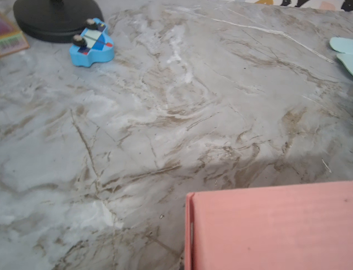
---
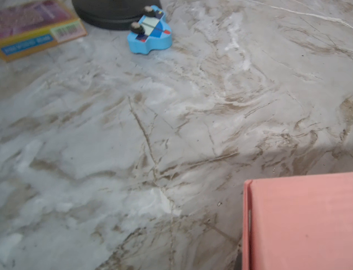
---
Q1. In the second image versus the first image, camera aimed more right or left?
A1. left

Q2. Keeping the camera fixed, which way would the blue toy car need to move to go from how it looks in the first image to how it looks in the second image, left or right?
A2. right

